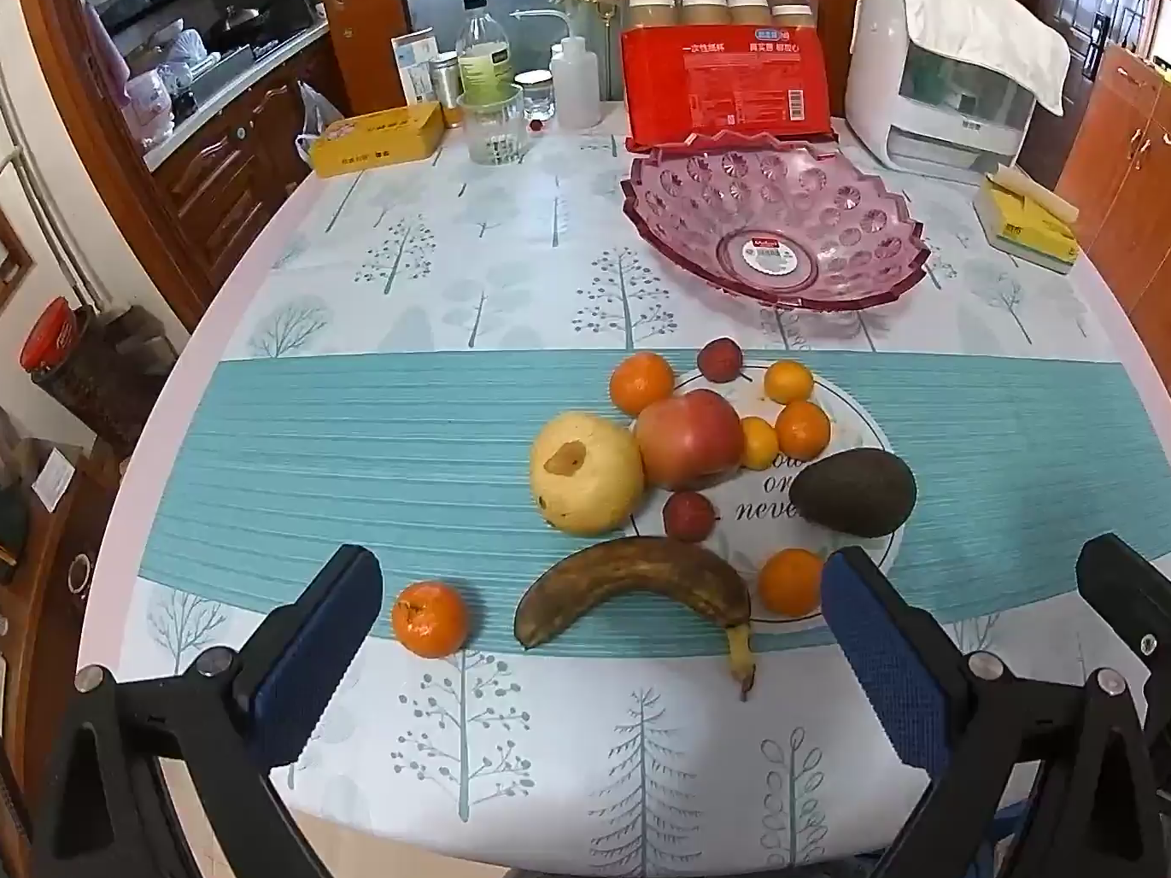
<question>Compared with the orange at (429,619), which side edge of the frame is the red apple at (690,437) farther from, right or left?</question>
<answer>left</answer>
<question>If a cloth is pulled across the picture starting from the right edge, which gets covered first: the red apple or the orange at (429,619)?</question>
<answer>the red apple</answer>
